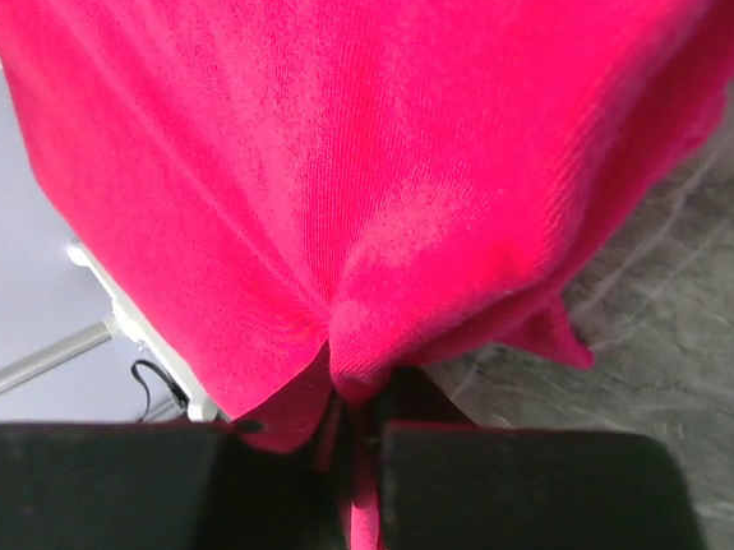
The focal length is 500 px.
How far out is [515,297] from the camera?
0.290 feet

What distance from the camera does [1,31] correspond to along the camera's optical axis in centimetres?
18.3

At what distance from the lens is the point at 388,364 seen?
10.2 centimetres

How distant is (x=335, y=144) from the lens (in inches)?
4.08

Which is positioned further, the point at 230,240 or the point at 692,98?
the point at 230,240

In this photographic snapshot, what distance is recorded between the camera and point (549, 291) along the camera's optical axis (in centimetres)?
8.6

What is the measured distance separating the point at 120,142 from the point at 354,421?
138 millimetres

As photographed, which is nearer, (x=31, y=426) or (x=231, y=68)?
(x=31, y=426)

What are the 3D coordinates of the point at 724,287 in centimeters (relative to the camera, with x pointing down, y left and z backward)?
(0.2, -5.1, -6.9)

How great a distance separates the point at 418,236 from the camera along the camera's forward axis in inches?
3.73

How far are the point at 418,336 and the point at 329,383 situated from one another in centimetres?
1.9

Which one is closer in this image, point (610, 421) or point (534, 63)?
point (534, 63)

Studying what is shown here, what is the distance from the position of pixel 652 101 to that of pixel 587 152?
10 mm

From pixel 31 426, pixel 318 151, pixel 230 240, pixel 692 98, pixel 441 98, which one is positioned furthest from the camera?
pixel 230 240

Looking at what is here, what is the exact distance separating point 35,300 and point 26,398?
0.167 metres

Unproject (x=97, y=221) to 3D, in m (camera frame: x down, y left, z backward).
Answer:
(-0.021, 0.106, -0.202)

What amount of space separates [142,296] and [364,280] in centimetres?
13.3

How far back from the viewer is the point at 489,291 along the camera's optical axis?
85 mm

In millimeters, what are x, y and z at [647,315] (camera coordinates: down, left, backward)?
(7, -47, -81)

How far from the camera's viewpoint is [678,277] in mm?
74

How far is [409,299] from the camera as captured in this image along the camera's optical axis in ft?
0.310

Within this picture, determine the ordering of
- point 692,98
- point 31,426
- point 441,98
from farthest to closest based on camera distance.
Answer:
point 441,98, point 692,98, point 31,426

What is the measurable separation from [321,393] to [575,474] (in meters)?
0.063
